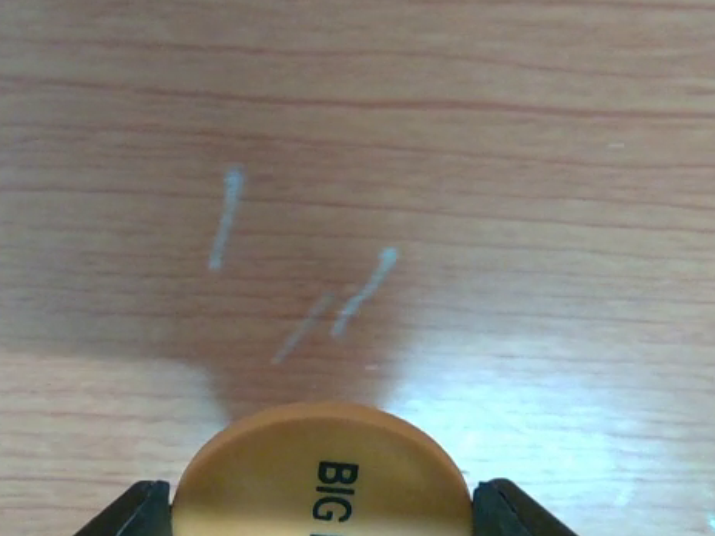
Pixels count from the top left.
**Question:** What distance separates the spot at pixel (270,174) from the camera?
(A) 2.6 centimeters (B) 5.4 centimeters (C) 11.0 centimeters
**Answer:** C

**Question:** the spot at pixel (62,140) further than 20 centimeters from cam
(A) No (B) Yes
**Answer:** A

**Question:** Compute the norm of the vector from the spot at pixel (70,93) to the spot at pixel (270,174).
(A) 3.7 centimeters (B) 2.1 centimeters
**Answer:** A

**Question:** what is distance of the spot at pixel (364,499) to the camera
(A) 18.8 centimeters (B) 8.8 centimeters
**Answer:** B

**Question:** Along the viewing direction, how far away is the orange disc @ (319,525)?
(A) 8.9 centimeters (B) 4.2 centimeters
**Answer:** A

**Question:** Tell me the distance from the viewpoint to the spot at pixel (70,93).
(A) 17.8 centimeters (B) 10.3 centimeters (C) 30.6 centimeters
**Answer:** B

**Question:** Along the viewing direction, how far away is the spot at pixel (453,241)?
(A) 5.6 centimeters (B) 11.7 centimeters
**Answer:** B

